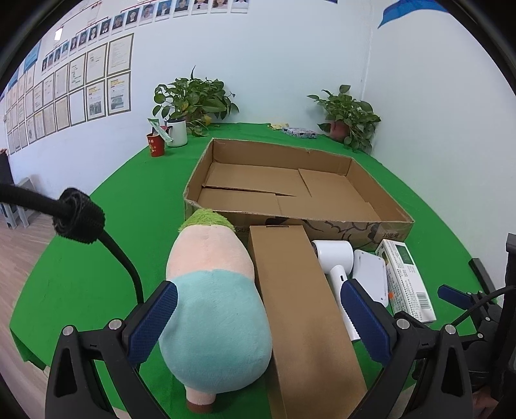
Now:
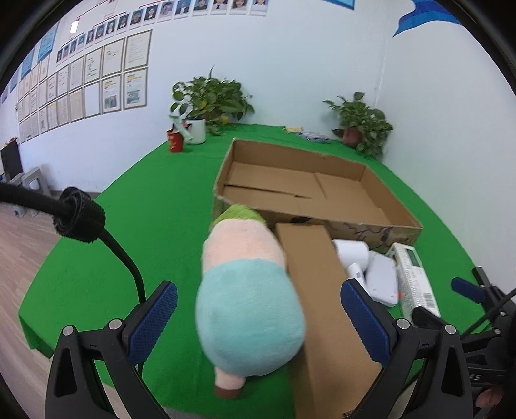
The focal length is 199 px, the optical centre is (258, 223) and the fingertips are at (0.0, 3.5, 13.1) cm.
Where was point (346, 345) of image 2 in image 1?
[319, 361]
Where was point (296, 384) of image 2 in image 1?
[272, 396]
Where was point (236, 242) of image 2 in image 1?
[195, 251]
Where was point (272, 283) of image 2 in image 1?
[230, 298]
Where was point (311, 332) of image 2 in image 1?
[280, 349]
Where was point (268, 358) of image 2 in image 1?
[225, 380]
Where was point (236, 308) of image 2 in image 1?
[187, 326]
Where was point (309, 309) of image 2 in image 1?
[279, 323]
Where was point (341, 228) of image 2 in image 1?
[322, 227]
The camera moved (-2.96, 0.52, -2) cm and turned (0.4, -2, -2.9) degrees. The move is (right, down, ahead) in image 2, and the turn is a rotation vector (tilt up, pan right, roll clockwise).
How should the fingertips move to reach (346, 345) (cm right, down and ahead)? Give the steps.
Match in image 1: (319, 361)
Lens distortion: too large to triangulate
Depth: about 15.2 cm
Right of the camera: about 8.6 cm
Down from the camera: about 11.9 cm
From the fingertips = (right, down, depth) - fingertips = (8.6, 11.9, 15.2) - (0.0, 3.5, 13.1) = (8.6, 8.4, 2.1) cm
If I closed now, would that point be between the fingertips? no
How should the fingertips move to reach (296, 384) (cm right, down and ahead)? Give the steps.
Match in image 1: (272, 396)
Lens distortion: too large to triangulate
Depth: about 15.1 cm
Right of the camera: about 3.9 cm
Down from the camera: about 16.5 cm
From the fingertips = (right, down, depth) - fingertips = (3.9, 16.5, 15.1) - (0.0, 3.5, 13.1) = (3.9, 13.0, 2.0) cm
If I closed now, would that point be between the fingertips? no
